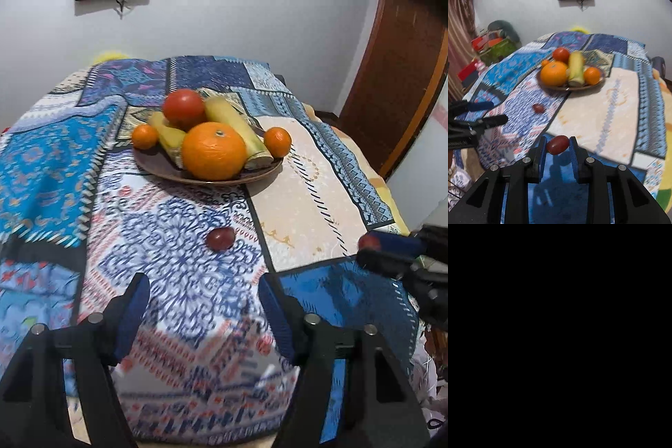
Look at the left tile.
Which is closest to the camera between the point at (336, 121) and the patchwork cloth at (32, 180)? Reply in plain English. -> Out of the point at (336, 121) and the patchwork cloth at (32, 180), closest to the camera is the patchwork cloth at (32, 180).
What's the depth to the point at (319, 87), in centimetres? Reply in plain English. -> The camera sees the point at (319, 87) at a depth of 154.4 cm.
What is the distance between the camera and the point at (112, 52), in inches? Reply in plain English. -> Looking through the camera, the point at (112, 52) is about 30.3 in away.
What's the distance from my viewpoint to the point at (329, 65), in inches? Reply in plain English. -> The point at (329, 65) sits 52.3 in from the camera.
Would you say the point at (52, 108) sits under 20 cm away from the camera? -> No.
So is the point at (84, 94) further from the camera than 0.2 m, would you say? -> Yes.
